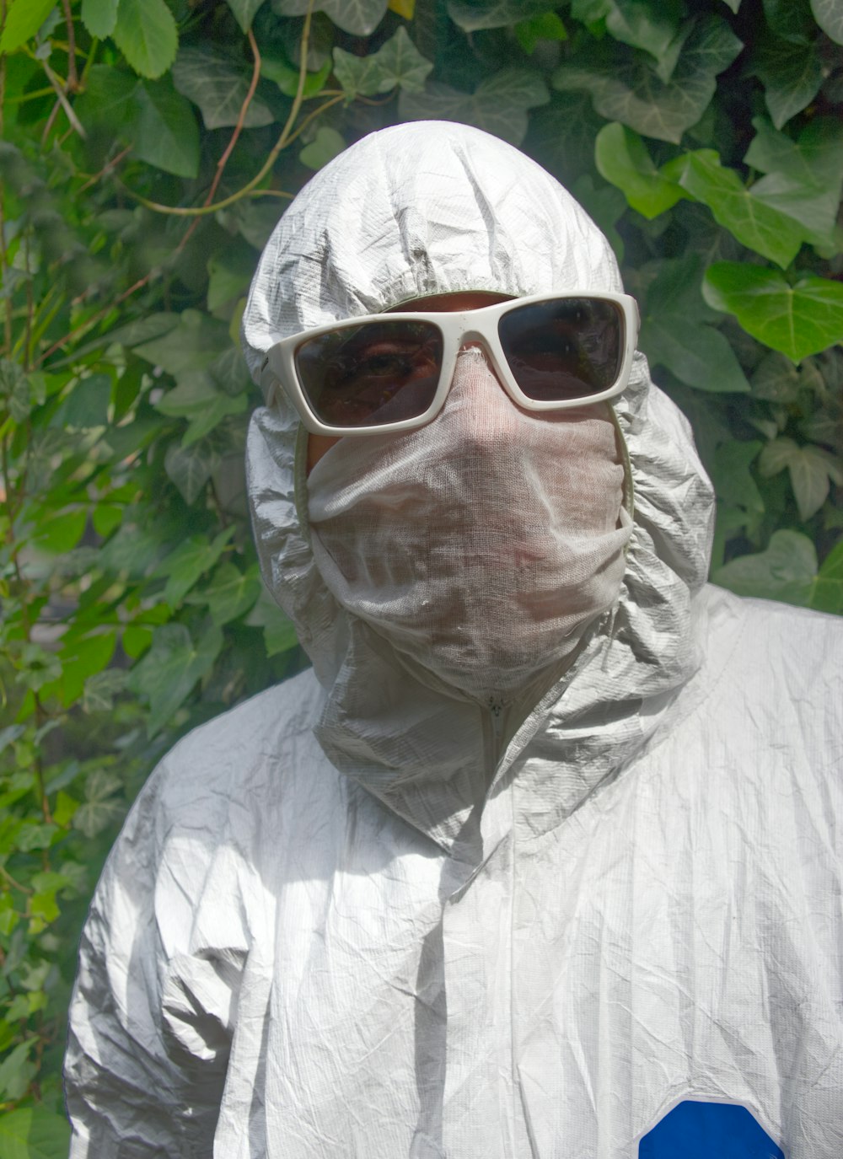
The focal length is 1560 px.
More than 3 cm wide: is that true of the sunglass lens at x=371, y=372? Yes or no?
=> yes
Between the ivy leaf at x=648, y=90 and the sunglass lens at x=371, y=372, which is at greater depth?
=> the ivy leaf
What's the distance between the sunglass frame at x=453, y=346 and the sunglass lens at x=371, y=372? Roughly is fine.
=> 4 cm
